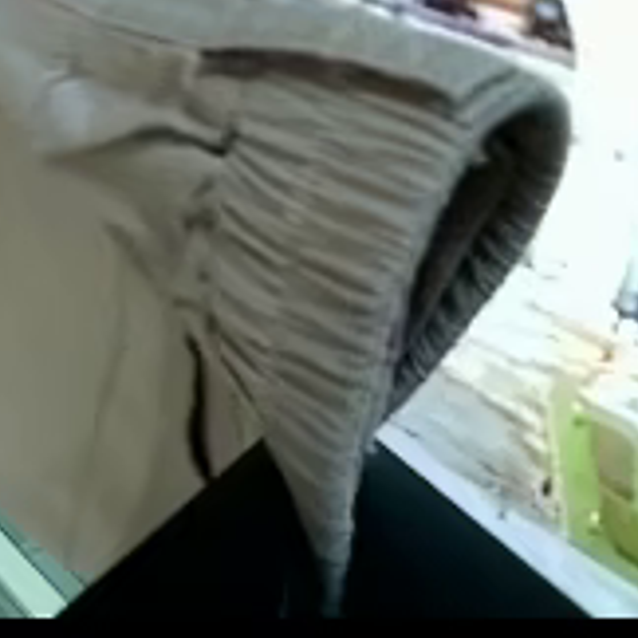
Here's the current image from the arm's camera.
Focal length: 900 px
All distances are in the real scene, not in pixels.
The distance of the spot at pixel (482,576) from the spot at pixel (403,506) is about 21 mm.
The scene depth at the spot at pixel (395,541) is 115 mm.
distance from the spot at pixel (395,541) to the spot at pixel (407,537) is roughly 2 mm
